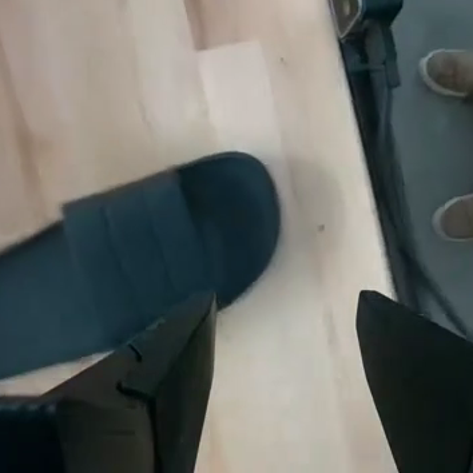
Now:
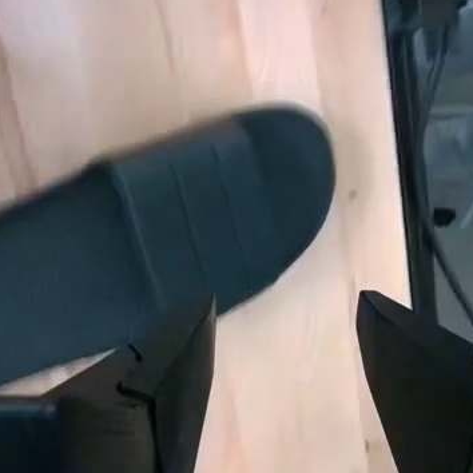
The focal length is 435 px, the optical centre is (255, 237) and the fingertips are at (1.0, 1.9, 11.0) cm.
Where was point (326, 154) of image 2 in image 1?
[271, 190]
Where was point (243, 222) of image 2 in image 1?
[176, 250]
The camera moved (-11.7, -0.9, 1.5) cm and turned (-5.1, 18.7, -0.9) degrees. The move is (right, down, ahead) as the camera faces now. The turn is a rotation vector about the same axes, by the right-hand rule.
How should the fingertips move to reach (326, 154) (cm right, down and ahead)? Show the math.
Match in image 1: (271, 190)
Lens distortion: small
Without the rotation = (271, 190) rotated by (5.1, -18.7, 0.9) degrees = (126, 146)
Parallax in x = 126 − 326 = -200 px
Pixels from centre = 126 − 255 = -129 px
Depth = (focal length × move right − pixels from centre × move ahead) ÷ parallax = (435 × (-11.7) − (-129) × 1.5) ÷ (-200) = (-5089.5 − (-193.5)) ÷ (-200) = -4896 ÷ (-200) = 24.5 cm
Right of the camera = (x − centre x) × depth ÷ focal length = (326 − 255) × 24.5 ÷ 435 = 4.0 cm
Down from the camera = (y − centre y) × depth ÷ focal length = (154 − 237) × 24.5 ÷ 435 = -4.7 cm
Offset = (right, down, depth) − fingertips = (4.0, -4.7, 24.5) − (1.0, 1.9, 11.0) = (3.0, -6.6, 13.5) cm
Is that point where the fingertips would close? no
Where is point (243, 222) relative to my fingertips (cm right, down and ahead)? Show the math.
Match in image 1: (176, 250)
Lens distortion: small
Without the rotation = (176, 250) rotated by (5.1, -18.7, 0.9) degrees = (14, 207)
Parallax in x = 14 − 243 = -229 px
Pixels from centre = 14 − 255 = -241 px
Depth = (focal length × move right − pixels from centre × move ahead) ÷ parallax = (435 × (-11.7) − (-241) × 1.5) ÷ (-229) = (-5089.5 − (-361.5)) ÷ (-229) = -4728 ÷ (-229) = 20.6 cm
Right of the camera = (x − centre x) × depth ÷ focal length = (243 − 255) × 20.6 ÷ 435 = -0.6 cm
Down from the camera = (y − centre y) × depth ÷ focal length = (222 − 237) × 20.6 ÷ 435 = -0.7 cm
Offset = (right, down, depth) − fingertips = (-0.6, -0.7, 20.6) − (1.0, 1.9, 11.0) = (-1.6, -2.6, 9.6) cm
Is that point where the fingertips would close? no
